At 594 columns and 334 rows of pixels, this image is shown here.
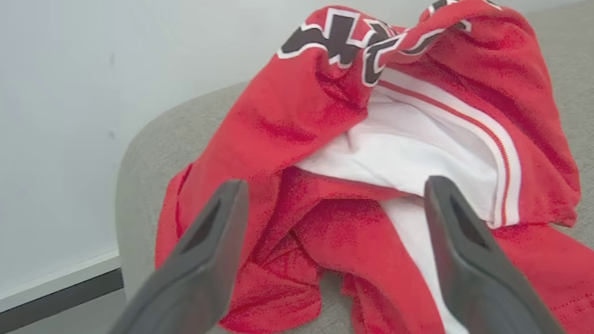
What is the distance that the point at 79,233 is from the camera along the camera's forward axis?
2.177 ft

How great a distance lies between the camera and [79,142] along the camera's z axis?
58.9cm

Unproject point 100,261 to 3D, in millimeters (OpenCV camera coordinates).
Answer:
(-287, 139, 697)

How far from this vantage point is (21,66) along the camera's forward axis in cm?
51.2

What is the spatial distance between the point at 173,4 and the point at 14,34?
6.52 inches

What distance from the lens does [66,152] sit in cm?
58.9

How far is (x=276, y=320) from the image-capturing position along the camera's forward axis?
0.213 metres

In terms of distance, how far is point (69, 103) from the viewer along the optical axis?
55.6cm

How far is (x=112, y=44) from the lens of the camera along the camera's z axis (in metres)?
0.538

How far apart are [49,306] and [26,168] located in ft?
0.664

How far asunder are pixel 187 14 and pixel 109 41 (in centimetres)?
9.4

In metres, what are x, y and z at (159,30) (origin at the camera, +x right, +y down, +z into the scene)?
(-0.165, -0.165, 0.550)

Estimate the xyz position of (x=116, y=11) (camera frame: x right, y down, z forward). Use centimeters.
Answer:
(-20.3, -17.6, 51.8)

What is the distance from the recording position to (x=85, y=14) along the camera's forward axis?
20.00 inches

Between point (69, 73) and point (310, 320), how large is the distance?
0.454 m

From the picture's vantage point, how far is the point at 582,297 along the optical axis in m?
0.191
